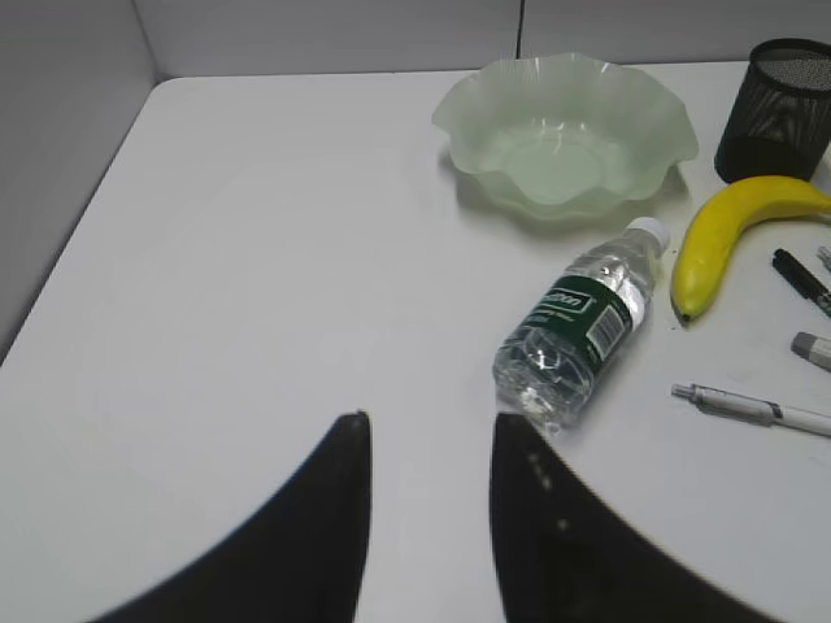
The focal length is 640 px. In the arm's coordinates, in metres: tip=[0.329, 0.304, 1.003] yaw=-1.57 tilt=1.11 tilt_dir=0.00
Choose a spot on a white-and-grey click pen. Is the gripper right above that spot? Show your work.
White-and-grey click pen: pixel (710, 401)
Going straight down, the gripper lands: below the picture
Error right in the picture ≈ 0.181 m
Error up in the picture ≈ 0.165 m
Picture right, in the arm's axes = (cos(yaw), sin(yaw)) = (cos(-1.57), sin(-1.57)) = (0.001, -1.000)
Picture up, in the arm's axes = (-sin(yaw), cos(yaw)) = (1.000, 0.001)
Move = error right × picture right + error up × picture up = 0.181 × (0.001, -1.000) + 0.165 × (1.000, 0.001) = (0.165, -0.181) m
New position = tip + move = (0.329, 0.304) + (0.165, -0.181) = (0.494, 0.123) m
Length of the move = √(0.165² + (-0.181)²) = 0.245 m
Lined up (within 0.02 m)? 0.245 ≥ 0.02, so no
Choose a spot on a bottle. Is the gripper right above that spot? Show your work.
Bottle: pixel (549, 362)
Going straight down, the gripper lands: below the picture
Error right in the picture ≈ 0.074 m
Error up in the picture ≈ 0.163 m
Picture right, in the arm's axes = (cos(yaw), sin(yaw)) = (cos(-1.57), sin(-1.57)) = (0.001, -1.000)
Picture up, in the arm's axes = (-sin(yaw), cos(yaw)) = (1.000, 0.001)
Move = error right × picture right + error up × picture up = 0.074 × (0.001, -1.000) + 0.163 × (1.000, 0.001) = (0.163, -0.074) m
New position = tip + move = (0.329, 0.304) + (0.163, -0.074) = (0.492, 0.230) m
Length of the move = √(0.163² + (-0.074)²) = 0.179 m
Lined up (within 0.02 m)? 0.179 ≥ 0.02, so no
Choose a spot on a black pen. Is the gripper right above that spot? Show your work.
Black pen: pixel (797, 275)
Going straight down, the gripper lands: below the picture
Error right in the picture ≈ 0.272 m
Error up in the picture ≈ 0.268 m
Picture right, in the arm's axes = (cos(yaw), sin(yaw)) = (cos(-1.57), sin(-1.57)) = (0.001, -1.000)
Picture up, in the arm's axes = (-sin(yaw), cos(yaw)) = (1.000, 0.001)
Move = error right × picture right + error up × picture up = 0.272 × (0.001, -1.000) + 0.268 × (1.000, 0.001) = (0.268, -0.272) m
New position = tip + move = (0.329, 0.304) + (0.268, -0.272) = (0.597, 0.032) m
Length of the move = √(0.268² + (-0.272)²) = 0.382 m
Lined up (within 0.02 m)? 0.382 ≥ 0.02, so no
